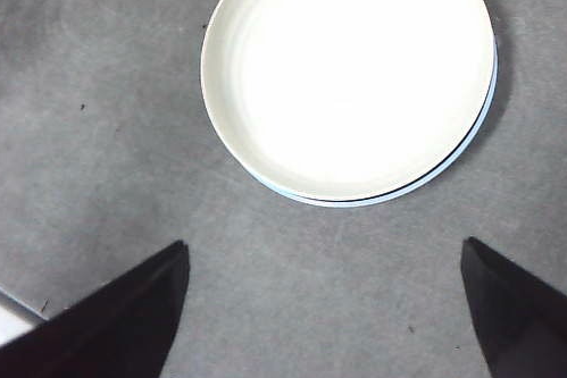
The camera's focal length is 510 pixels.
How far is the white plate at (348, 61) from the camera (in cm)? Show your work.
Physical size ≈ 20.7 cm
Edges: (205, 102), (492, 27)
Size in the image = √((492 − 205)² + (102 − 27)²) = 297 px
Depth = focal length × physical size ÷ size in the image = 510 × 20.7 ÷ 297 = 35.5 cm
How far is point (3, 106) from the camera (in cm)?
45.1
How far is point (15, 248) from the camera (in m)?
0.403
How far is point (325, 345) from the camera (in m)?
0.328
